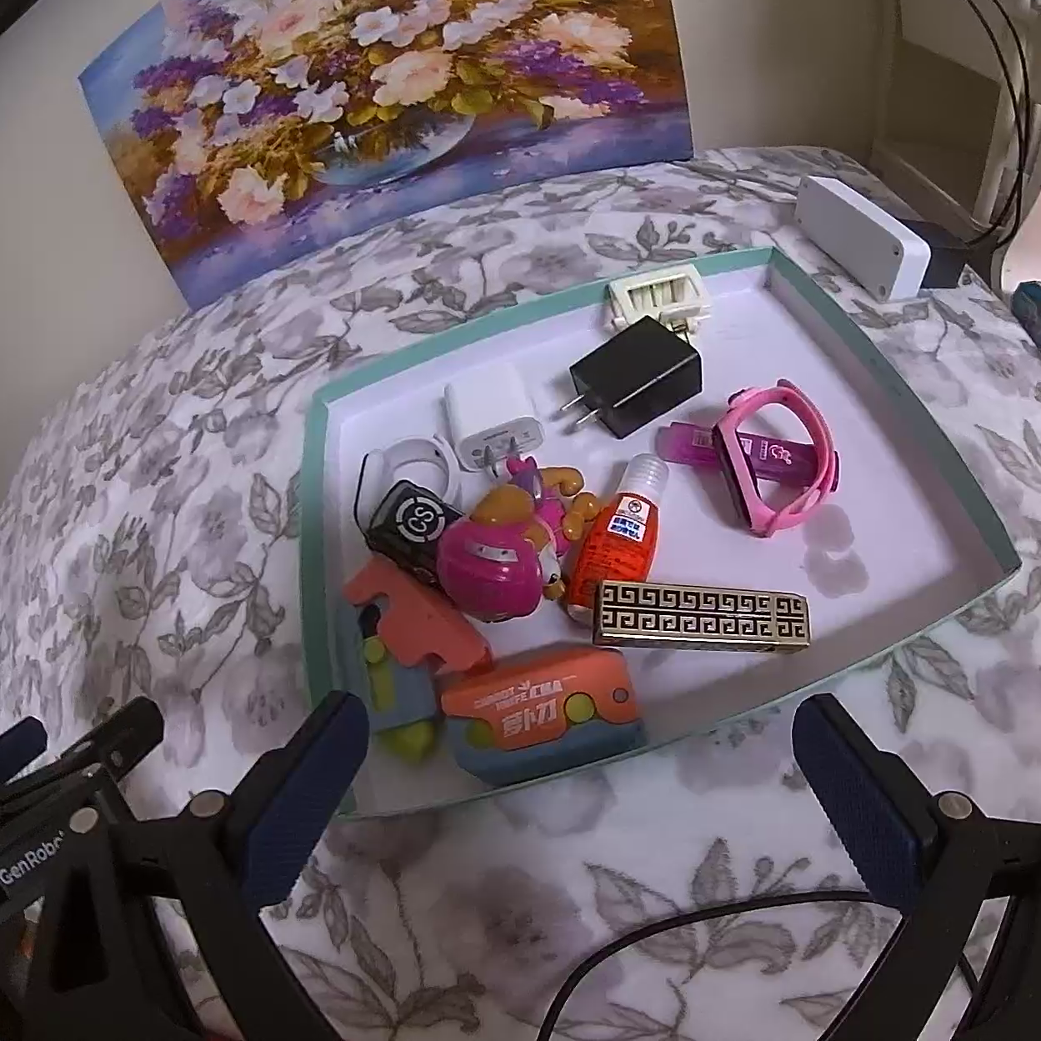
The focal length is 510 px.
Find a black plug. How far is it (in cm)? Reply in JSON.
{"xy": [638, 373], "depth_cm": 22.1}
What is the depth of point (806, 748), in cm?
9.6
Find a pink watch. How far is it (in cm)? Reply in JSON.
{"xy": [739, 480], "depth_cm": 19.3}
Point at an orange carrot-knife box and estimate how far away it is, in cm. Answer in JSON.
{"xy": [542, 708], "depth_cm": 17.0}
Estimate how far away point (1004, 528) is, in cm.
15.8
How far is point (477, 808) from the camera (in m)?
0.177
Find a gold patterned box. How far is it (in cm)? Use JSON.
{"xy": [699, 615], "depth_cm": 17.1}
